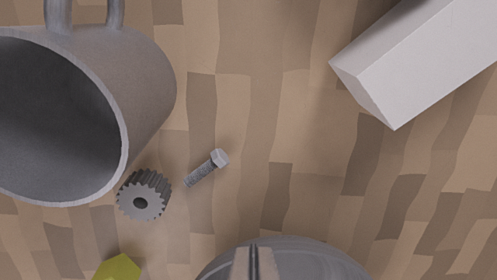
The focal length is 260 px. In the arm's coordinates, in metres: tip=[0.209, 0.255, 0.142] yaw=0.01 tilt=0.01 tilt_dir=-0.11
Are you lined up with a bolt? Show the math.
Bolt: at (207, 167)
Spot straight below the gripper: (249, 125)
Offset right in the image ≈ -0.035 m
Offset up in the image ≈ -0.033 m
Image right, in the arm's axes = (cos(yaw), sin(yaw)) = (cos(0.01), sin(0.01)) = (1.000, 0.010)
Image up, in the arm's axes = (-sin(yaw), cos(yaw)) = (-0.010, 1.000)
Move = offset right × image right + offset up × image up = -0.035 × (1.000, 0.010) + (-0.033) × (-0.010, 1.000) = (-0.035, -0.033) m
New position = tip + move = (0.209, 0.255) + (-0.035, -0.033) = (0.174, 0.222) m
Length of the move = √((-0.035)² + (-0.033)²) = 0.048 m
Lined up (within 0.02 m)? 0.048 ≥ 0.02, so no
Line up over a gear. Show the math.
Gear: at (146, 189)
Spot straight below the gripper: (249, 125)
Offset right in the image ≈ -0.085 m
Offset up in the image ≈ -0.045 m
Image right, in the arm's axes = (cos(yaw), sin(yaw)) = (cos(0.01), sin(0.01)) = (1.000, 0.010)
Image up, in the arm's axes = (-sin(yaw), cos(yaw)) = (-0.010, 1.000)
Move = offset right × image right + offset up × image up = -0.085 × (1.000, 0.010) + (-0.045) × (-0.010, 1.000) = (-0.085, -0.046) m
New position = tip + move = (0.209, 0.255) + (-0.085, -0.046) = (0.124, 0.209) m
Length of the move = √((-0.085)² + (-0.046)²) = 0.097 m
Lined up before moving (within 0.02 m)? 0.097 ≥ 0.02, so no
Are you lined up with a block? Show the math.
Block: at (418, 56)
Spot straight below the gripper: (249, 125)
Offset right in the image ≈ 0.091 m
Offset up in the image ≈ 0.060 m
Image right, in the arm's axes = (cos(yaw), sin(yaw)) = (cos(0.01), sin(0.01)) = (1.000, 0.010)
Image up, in the arm's axes = (-sin(yaw), cos(yaw)) = (-0.010, 1.000)
Move = offset right × image right + offset up × image up = 0.091 × (1.000, 0.010) + 0.060 × (-0.010, 1.000) = (0.090, 0.061) m
New position = tip + move = (0.209, 0.255) + (0.090, 0.061) = (0.299, 0.316) m
Length of the move = √(0.090² + 0.061²) = 0.109 m
Lined up (within 0.02 m)? 0.109 ≥ 0.02, so no
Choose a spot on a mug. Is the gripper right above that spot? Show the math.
Mug: at (69, 109)
Spot straight below the gripper: (249, 125)
Offset right in the image ≈ -0.135 m
Offset up in the image ≈ 0.021 m
Image right, in the arm's axes = (cos(yaw), sin(yaw)) = (cos(0.01), sin(0.01)) = (1.000, 0.010)
Image up, in the arm's axes = (-sin(yaw), cos(yaw)) = (-0.010, 1.000)
Move = offset right × image right + offset up × image up = -0.135 × (1.000, 0.010) + 0.021 × (-0.010, 1.000) = (-0.135, 0.020) m
New position = tip + move = (0.209, 0.255) + (-0.135, 0.020) = (0.074, 0.275) m
Length of the move = √((-0.135)² + 0.020²) = 0.136 m
Lined up (within 0.02 m)? 0.136 ≥ 0.02, so no
